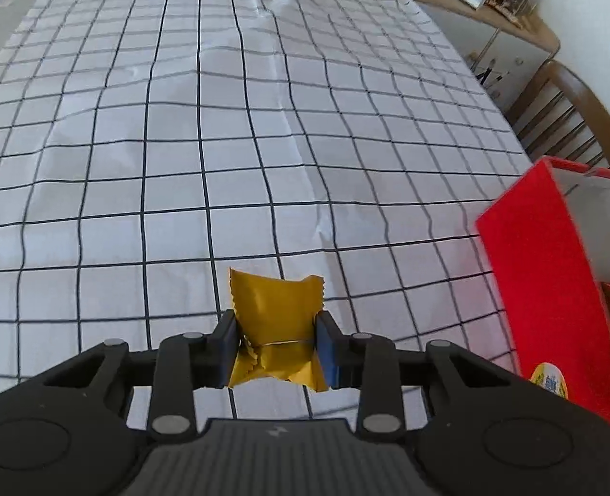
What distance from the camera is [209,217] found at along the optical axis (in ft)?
0.822

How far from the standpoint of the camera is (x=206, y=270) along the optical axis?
0.237m

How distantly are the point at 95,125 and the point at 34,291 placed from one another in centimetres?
15.0

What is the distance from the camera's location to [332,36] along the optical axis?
1.349 feet

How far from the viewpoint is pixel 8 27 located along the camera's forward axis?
0.964ft

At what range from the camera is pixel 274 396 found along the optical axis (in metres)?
0.213

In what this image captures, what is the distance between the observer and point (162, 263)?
0.753 feet

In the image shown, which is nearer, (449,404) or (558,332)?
(449,404)

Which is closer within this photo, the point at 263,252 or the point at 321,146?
the point at 263,252

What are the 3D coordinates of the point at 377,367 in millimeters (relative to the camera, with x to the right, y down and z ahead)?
(18, 30, 85)

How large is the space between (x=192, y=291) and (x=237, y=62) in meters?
0.234

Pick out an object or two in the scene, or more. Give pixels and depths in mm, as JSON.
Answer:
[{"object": "small gold packet", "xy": [275, 312], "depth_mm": 140}, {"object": "checked worktop", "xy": [203, 115], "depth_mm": 296}]

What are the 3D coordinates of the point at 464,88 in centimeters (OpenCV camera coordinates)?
(23.9, -22.9, 45.2)

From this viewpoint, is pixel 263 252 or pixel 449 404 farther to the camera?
pixel 263 252

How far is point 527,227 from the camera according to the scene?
26.1 centimetres

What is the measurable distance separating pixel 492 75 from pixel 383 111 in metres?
0.643

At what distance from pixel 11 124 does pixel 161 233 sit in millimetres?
203

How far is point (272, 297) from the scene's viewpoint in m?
0.142
